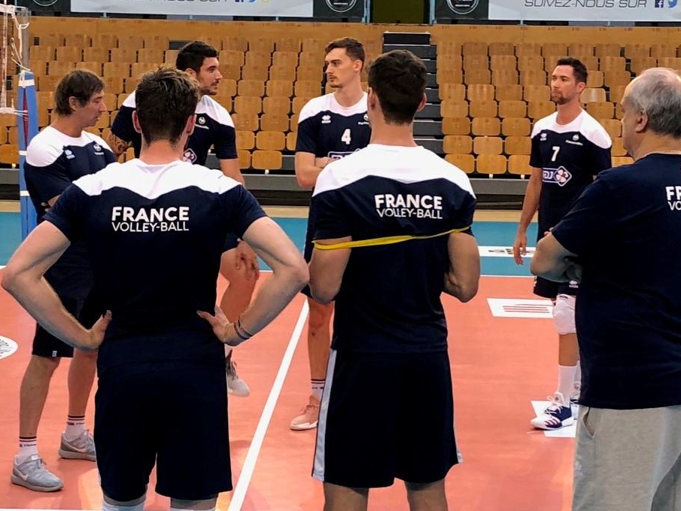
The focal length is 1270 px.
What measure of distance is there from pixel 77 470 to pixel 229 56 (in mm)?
13376

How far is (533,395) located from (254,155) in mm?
9847

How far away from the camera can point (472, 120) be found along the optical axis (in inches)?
706

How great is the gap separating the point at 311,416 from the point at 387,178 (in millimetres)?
3594

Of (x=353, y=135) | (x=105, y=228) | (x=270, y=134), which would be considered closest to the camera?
(x=105, y=228)

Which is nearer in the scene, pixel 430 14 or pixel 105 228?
pixel 105 228

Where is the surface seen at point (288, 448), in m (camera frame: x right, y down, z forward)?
(-0.27, 1.00, 6.66)

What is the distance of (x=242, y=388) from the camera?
7108 mm

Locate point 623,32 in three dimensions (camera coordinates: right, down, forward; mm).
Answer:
(4425, -3485, 19805)

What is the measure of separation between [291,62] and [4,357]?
437 inches

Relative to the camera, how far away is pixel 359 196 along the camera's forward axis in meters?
3.68

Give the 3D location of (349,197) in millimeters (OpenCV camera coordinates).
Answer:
(26, -168, 3679)

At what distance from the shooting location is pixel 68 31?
64.9ft

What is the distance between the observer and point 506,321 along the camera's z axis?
10.1 m

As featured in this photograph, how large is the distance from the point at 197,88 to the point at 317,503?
267 centimetres

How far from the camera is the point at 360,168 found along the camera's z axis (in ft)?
12.2

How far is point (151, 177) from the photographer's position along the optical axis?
356 centimetres

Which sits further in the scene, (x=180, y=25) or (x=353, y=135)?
(x=180, y=25)

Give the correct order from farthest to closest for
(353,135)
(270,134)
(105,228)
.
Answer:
(270,134)
(353,135)
(105,228)

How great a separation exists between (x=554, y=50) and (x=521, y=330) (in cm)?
1077

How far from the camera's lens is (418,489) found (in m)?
3.86

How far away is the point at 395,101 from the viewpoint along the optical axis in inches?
150

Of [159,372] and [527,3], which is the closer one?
[159,372]
